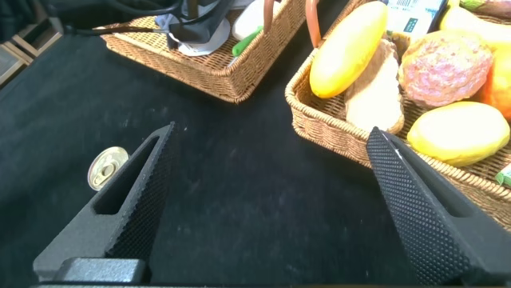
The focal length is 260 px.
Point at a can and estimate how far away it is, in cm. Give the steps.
Pixel: (107, 166)
Endpoints: (88, 183), (122, 147)
Apparent size = sqrt((122 - 88)^2 + (183 - 147)^2) = 50 px
Actual size: about 6.6 cm
Depth = focal length * actual size / apparent size = 260 * 6.6 / 50 = 34.3 cm
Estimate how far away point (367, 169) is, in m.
0.303
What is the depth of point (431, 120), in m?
0.253
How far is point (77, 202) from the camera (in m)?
0.390
